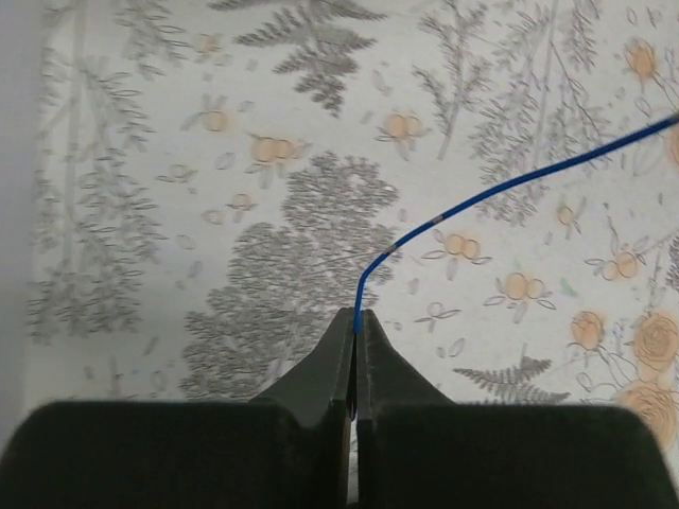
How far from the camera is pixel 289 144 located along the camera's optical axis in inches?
8.02

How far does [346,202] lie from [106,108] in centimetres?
10.8

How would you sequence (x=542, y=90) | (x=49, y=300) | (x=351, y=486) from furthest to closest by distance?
(x=542, y=90) > (x=49, y=300) > (x=351, y=486)

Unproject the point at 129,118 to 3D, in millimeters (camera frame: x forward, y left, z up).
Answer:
(197, 88, 57)

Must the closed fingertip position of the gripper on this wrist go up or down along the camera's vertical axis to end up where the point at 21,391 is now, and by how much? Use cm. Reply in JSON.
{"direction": "down", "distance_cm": 3.6}

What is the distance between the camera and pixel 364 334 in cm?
11.6

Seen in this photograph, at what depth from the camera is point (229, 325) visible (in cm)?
20.0

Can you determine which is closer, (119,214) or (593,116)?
(119,214)

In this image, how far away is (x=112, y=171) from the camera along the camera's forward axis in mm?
196

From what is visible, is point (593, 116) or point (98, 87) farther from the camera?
point (593, 116)

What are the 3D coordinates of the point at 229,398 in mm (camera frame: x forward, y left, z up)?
(200, 48, -63)

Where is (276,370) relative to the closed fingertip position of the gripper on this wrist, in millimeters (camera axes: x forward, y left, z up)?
(53, 34, -31)

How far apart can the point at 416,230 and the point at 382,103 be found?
0.060 meters

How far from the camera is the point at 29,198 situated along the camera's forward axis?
7.52 inches

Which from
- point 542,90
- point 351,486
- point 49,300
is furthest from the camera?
point 542,90

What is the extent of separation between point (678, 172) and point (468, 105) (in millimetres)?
118

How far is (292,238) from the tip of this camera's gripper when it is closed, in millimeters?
67

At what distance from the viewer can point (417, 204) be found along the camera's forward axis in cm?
21.0

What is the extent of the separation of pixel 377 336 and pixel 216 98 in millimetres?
138

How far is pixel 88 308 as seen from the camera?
194mm

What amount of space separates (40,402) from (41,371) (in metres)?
0.013

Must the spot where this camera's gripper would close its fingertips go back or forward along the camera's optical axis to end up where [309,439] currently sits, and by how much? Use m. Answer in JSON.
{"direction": "back", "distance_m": 0.106}

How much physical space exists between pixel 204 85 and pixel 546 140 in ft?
0.529

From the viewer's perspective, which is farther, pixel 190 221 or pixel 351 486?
pixel 190 221

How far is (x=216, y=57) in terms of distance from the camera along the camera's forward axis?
201mm

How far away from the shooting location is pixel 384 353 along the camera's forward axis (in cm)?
10.3

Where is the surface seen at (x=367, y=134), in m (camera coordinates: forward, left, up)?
(0.208, -0.013, 0.055)
